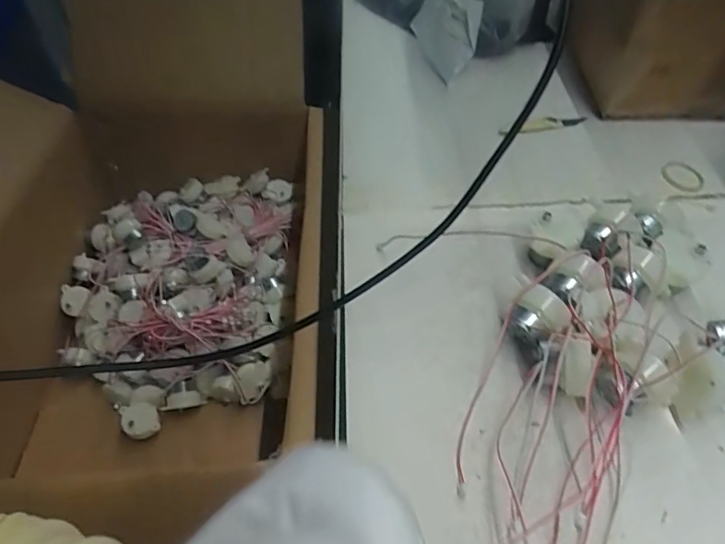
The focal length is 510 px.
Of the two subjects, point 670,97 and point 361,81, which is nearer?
point 670,97

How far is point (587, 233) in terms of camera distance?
32.2cm

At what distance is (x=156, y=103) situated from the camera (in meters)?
0.609

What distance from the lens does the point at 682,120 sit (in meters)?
0.418

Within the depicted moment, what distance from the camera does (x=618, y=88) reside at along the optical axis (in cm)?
40.3

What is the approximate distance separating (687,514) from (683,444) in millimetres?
33

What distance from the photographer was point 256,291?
0.542 metres

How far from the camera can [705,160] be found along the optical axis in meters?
0.389

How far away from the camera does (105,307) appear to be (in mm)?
545

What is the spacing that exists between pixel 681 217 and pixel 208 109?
1.611ft

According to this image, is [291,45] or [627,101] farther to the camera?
[291,45]

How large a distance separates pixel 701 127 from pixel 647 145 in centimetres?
5.3

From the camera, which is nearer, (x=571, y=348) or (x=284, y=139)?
(x=571, y=348)

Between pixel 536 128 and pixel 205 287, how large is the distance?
0.354 meters

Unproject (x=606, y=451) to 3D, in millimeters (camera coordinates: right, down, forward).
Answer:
(117, 86, 245)

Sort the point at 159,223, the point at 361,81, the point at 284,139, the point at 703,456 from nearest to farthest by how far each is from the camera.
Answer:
the point at 703,456 < the point at 361,81 < the point at 159,223 < the point at 284,139

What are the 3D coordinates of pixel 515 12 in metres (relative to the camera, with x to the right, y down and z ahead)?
(0.141, -0.239, 0.473)

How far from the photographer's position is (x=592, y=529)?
230mm

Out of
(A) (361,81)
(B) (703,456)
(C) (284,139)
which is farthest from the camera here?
(C) (284,139)

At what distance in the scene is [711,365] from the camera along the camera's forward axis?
9.73 inches

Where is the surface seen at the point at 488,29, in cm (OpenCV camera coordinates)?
(11.8, -22.8, 48.3)

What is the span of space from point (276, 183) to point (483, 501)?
1.625 ft

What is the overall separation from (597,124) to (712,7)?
0.104m
